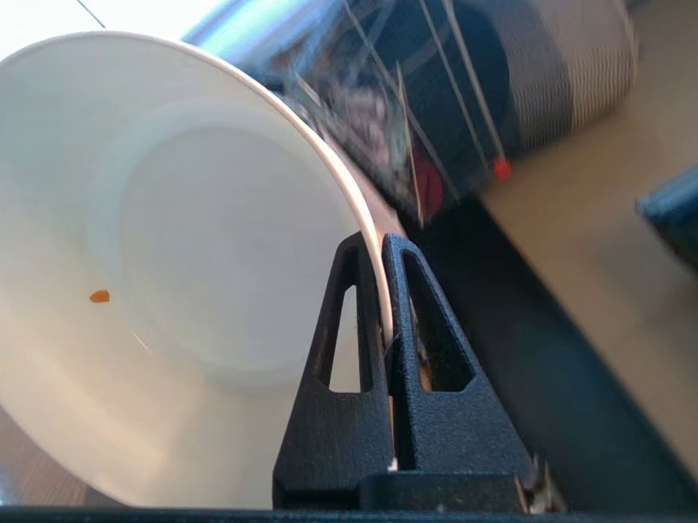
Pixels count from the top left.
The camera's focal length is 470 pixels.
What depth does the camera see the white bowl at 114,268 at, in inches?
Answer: approximately 7.1 inches
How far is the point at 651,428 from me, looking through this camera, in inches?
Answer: approximately 24.1 inches
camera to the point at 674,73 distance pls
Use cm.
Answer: approximately 89.5 centimeters
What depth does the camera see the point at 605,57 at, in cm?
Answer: approximately 83.8 centimeters
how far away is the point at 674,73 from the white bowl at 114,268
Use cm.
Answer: approximately 107.0 centimeters
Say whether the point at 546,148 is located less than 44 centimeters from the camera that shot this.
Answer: no
